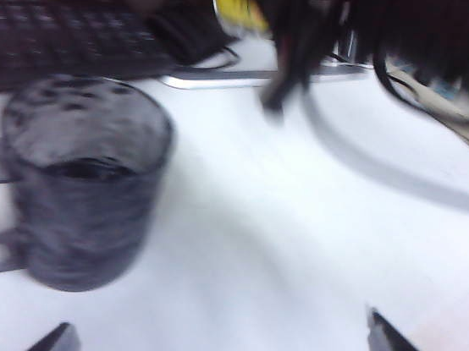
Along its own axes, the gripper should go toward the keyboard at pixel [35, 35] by 18.3 cm to the left and 2.5 cm up.
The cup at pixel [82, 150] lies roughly 13.1 cm from the fingertips.
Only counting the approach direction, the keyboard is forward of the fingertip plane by 27.9 cm.
